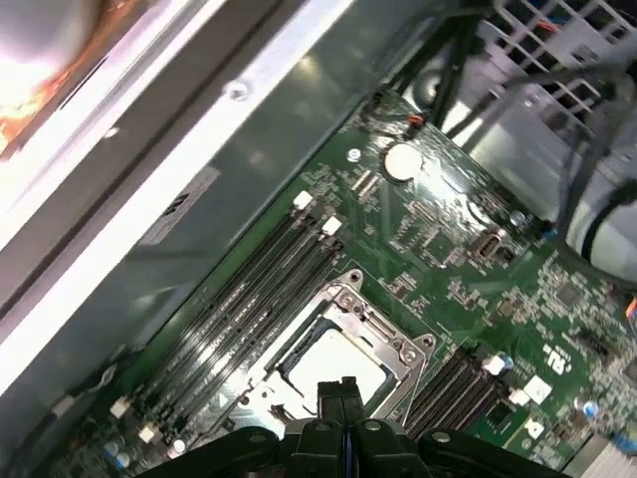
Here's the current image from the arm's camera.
range offset the cpu cover @ x=383, y=329 behind point x=90, y=261 = 14.3 cm
point x=366, y=233 camera depth = 22.6 cm
range point x=482, y=104 to the cpu cover @ x=383, y=329 = 15.1 cm
